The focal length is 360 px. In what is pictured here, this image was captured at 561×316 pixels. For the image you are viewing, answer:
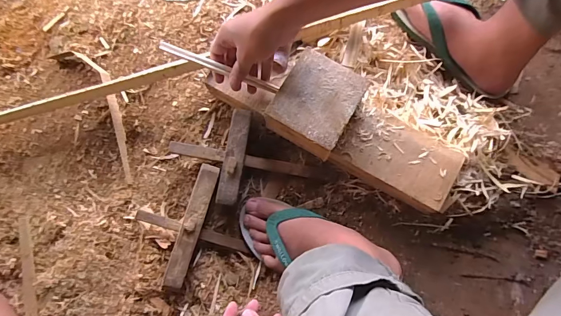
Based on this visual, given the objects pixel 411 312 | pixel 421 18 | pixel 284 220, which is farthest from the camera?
pixel 421 18

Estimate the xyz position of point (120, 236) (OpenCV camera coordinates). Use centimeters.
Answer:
(-25.6, 12.6, 57.2)

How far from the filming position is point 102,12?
0.649m

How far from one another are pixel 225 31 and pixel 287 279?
0.315m

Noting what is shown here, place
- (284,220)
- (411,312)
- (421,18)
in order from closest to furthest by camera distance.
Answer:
(411,312)
(284,220)
(421,18)

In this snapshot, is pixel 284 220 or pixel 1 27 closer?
pixel 284 220

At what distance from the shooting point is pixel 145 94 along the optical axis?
2.043 ft

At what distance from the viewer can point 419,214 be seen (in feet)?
1.846

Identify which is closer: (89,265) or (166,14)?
(89,265)

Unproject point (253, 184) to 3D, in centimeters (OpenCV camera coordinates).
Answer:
(-4.4, 4.3, 58.5)

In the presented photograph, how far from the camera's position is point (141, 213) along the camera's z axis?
534 millimetres

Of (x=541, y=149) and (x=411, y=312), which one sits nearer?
(x=411, y=312)

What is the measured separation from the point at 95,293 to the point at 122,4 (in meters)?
0.500

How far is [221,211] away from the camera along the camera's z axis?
58.7 centimetres

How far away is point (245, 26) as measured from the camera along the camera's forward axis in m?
0.440

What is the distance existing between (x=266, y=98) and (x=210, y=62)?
0.097 metres

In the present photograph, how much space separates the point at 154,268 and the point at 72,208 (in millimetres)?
180

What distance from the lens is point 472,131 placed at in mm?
539

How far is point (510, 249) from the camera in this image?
55.6cm

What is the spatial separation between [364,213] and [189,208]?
27.7 centimetres

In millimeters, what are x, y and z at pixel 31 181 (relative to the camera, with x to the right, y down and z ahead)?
(-423, 40, 608)

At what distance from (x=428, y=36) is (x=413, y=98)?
11.3 centimetres

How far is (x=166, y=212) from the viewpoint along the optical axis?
58.8cm
